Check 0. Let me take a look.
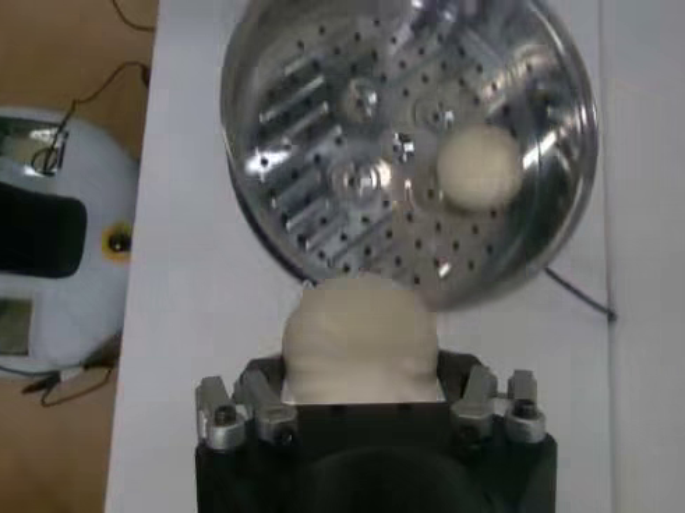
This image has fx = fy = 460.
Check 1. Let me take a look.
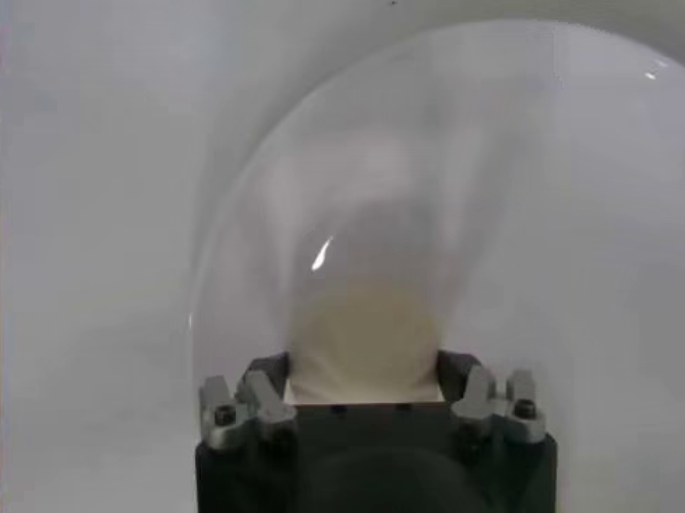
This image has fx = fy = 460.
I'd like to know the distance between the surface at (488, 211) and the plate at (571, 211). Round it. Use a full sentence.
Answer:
The real-world distance between the surface at (488, 211) and the plate at (571, 211) is approximately 4 cm.
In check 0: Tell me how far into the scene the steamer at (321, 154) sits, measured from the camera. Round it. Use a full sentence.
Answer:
The steamer at (321, 154) has a depth from the camera of 40 cm.
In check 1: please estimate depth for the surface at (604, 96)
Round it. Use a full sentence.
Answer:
Looking through the camera, the surface at (604, 96) is about 23 cm away.
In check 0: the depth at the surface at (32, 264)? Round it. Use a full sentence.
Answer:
The surface at (32, 264) appears at a camera distance of 91 cm.
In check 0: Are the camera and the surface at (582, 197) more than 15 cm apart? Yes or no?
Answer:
Yes
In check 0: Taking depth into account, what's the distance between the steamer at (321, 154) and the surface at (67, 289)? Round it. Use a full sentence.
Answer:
Between the steamer at (321, 154) and the surface at (67, 289), the distance is 80 cm.
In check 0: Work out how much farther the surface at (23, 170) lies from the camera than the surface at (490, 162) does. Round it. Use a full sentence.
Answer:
The surface at (23, 170) sits deeper in the scene than the surface at (490, 162), by 68 cm.
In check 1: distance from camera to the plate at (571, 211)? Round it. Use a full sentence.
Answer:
The camera depth at the plate at (571, 211) is 24 cm.
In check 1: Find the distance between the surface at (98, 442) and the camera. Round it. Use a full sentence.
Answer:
The depth of the surface at (98, 442) is 25 cm.
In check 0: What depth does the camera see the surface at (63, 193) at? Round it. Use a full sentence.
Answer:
The camera is separated from the surface at (63, 193) by 98 cm.
